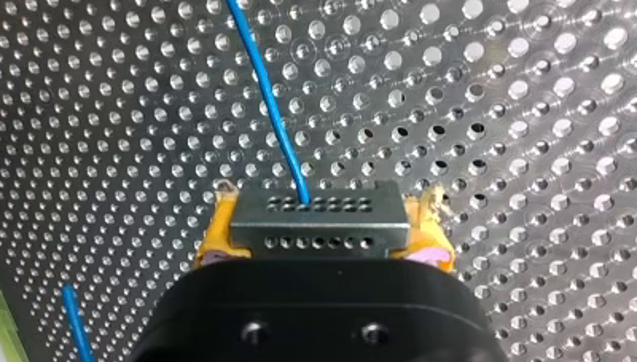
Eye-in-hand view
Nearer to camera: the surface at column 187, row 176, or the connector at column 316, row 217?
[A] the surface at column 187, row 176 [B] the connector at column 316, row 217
B
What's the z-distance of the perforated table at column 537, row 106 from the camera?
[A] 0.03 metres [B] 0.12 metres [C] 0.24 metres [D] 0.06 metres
C
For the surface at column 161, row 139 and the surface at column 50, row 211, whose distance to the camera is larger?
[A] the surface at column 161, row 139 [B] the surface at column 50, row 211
B
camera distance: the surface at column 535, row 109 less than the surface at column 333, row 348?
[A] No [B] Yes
A
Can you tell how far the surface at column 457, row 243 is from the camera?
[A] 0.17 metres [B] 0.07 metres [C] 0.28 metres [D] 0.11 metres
C
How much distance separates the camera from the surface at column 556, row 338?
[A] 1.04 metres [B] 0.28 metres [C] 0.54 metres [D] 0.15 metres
B
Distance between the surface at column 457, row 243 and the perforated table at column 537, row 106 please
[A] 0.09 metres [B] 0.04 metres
A
